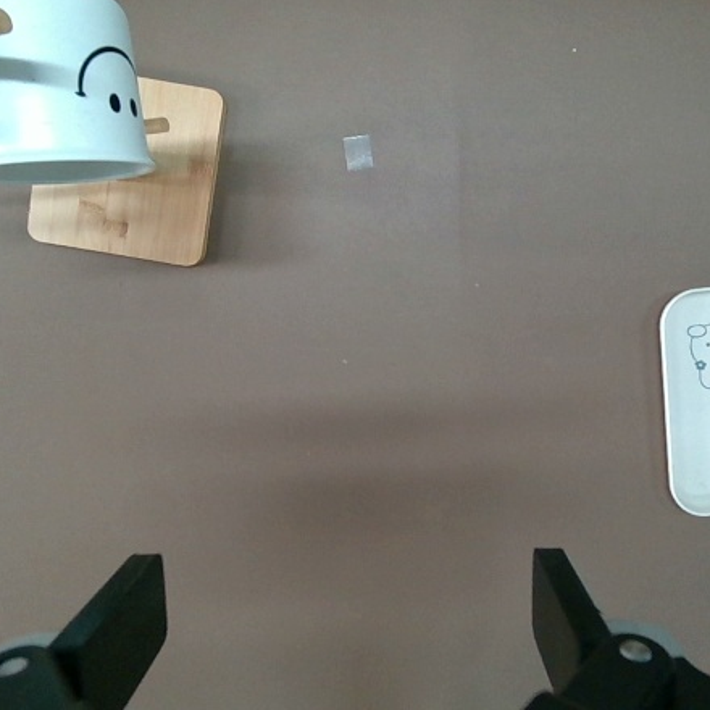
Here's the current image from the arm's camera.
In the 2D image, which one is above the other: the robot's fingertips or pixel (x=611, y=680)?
The robot's fingertips.

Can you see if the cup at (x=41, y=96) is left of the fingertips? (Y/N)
Y.

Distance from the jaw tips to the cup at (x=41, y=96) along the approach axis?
Around 13.1 centimetres.

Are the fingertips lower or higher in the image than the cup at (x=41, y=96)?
Lower.

